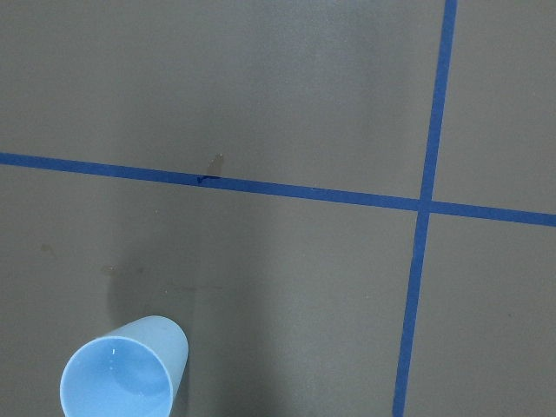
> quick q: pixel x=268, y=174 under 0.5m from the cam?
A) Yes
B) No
A
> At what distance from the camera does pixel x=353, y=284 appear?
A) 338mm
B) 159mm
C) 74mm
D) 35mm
A
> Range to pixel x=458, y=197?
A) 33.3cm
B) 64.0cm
A
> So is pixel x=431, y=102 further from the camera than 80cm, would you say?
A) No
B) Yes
A
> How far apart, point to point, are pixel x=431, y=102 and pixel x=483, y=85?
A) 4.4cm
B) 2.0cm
A
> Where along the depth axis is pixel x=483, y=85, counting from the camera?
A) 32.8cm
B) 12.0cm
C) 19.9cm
A
